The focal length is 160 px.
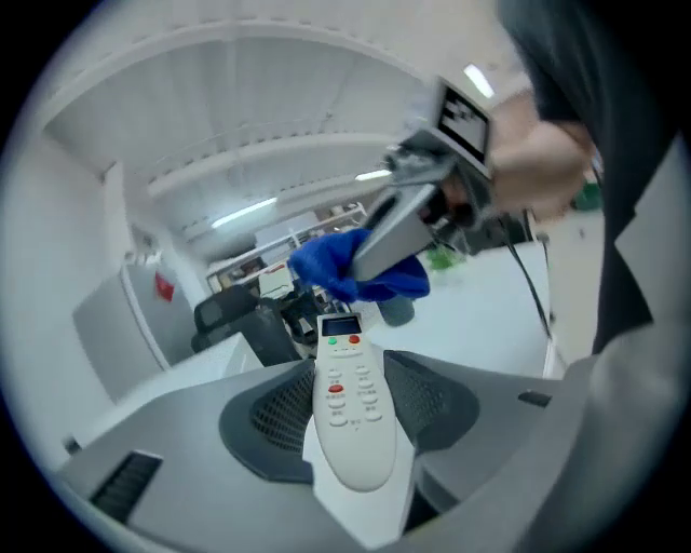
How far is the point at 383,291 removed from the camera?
0.150 m

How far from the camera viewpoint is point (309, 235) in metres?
3.563

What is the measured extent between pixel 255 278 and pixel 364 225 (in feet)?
10.472

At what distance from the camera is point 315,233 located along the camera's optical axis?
3.627 metres

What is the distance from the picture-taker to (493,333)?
34.1 cm

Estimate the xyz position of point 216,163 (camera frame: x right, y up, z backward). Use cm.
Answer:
(-152.4, 127.6, -135.3)

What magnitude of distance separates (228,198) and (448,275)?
3.242 meters

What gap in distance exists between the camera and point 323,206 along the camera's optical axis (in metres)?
4.162

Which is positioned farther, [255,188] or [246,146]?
[255,188]

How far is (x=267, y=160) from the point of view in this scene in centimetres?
198.5

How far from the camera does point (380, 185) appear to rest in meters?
4.860

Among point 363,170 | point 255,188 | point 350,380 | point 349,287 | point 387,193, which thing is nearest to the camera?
point 350,380

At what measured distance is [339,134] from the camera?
2233mm

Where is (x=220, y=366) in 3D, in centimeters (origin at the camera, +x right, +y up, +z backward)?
(-21.5, -15.7, -21.1)

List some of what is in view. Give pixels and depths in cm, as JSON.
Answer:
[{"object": "white remote control", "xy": [348, 395], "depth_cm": 7.6}, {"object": "cloth", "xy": [343, 265], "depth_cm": 12.8}]

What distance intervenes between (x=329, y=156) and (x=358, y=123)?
815mm

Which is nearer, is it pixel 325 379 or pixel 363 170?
pixel 325 379

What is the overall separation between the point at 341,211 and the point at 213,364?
12.828 feet
